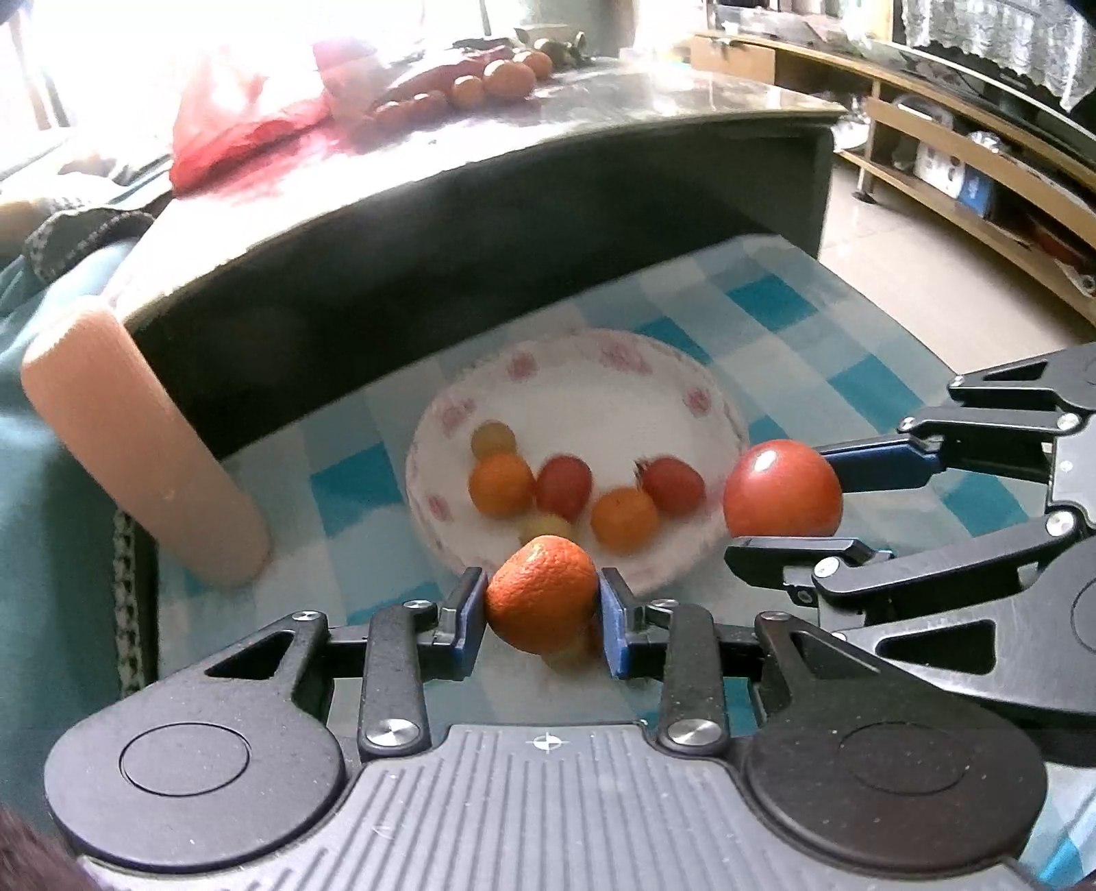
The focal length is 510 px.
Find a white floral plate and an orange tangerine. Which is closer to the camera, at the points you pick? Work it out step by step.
White floral plate: at (713, 405), depth ≈ 27.4 cm
Orange tangerine: at (542, 593), depth ≈ 13.5 cm
Depths: 13.5 < 27.4
Answer: orange tangerine
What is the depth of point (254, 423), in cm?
33.1
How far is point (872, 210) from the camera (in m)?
1.030
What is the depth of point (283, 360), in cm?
30.6
